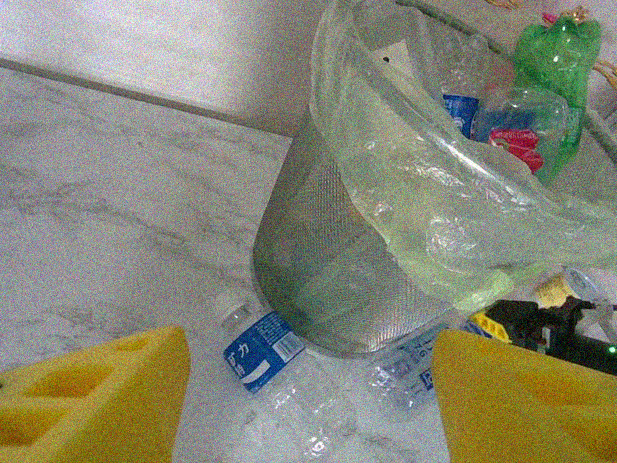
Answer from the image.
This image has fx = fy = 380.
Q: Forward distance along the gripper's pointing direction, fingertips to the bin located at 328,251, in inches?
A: ~7.9 inches.
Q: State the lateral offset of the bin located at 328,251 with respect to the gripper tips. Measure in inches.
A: Right 0.5 inches.
